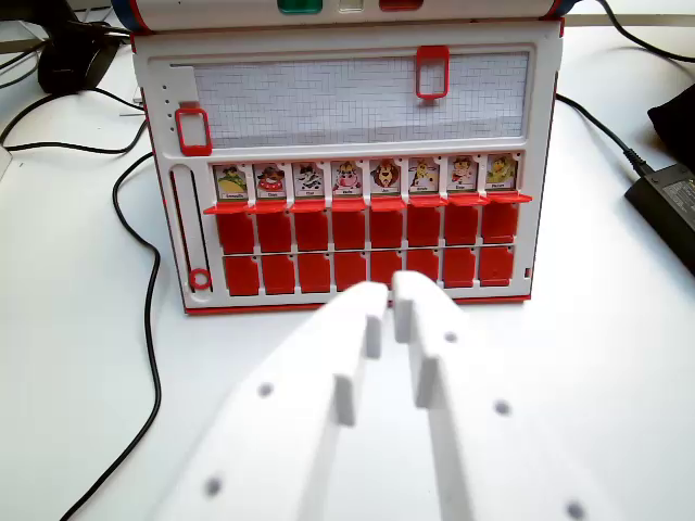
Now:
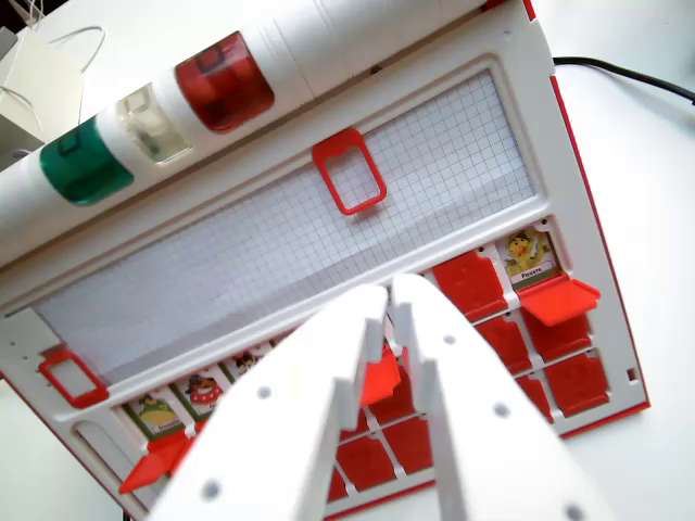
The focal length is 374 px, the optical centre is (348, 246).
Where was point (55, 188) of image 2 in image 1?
out of view
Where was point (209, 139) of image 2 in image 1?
[374, 10]
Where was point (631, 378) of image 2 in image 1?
[526, 275]
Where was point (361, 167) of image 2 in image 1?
[438, 73]
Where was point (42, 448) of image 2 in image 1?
[66, 208]
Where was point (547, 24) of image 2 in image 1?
[559, 72]
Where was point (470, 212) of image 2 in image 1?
[483, 130]
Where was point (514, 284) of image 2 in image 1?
[486, 188]
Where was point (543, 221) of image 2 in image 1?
[518, 154]
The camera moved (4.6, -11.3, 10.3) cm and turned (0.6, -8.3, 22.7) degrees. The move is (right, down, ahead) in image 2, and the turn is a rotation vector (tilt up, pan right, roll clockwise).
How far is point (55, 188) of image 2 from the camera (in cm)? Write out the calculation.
Same point in image 1: out of view, so can't triangulate
Estimated depth ≈ 15.3 cm
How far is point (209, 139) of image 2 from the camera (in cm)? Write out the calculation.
Same point in image 1: (374, 10)
Lens distortion: small
With the camera's turn undone = (374, 10) rotated by (-0.6, 8.3, -22.7) degrees = (335, 12)
Parallax in y = 12 − 139 = -127 px
Pixels from centre = 12 − 246 = -234 px
Depth = (focal length × move down − pixels from centre × move ahead) / parallax = (374 × (-11.3) − (-234) × 10.3) / (-127) = (-4226.2 − (-2410.2)) / (-127) = -1816 / (-127) = 14.3 cm
